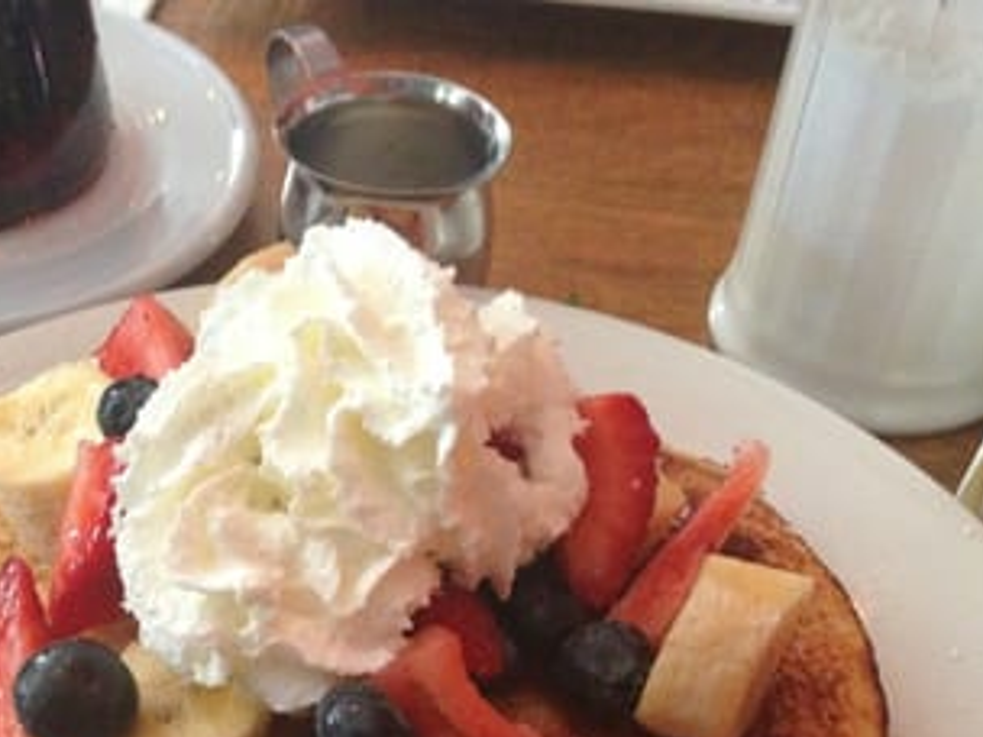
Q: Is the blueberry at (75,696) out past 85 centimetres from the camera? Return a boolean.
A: false
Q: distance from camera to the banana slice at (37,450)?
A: 44.5 centimetres
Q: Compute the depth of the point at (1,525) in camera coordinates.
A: 45.4 centimetres
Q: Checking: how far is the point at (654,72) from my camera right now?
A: 66.1 centimetres
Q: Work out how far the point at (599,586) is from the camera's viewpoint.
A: 42.1 centimetres
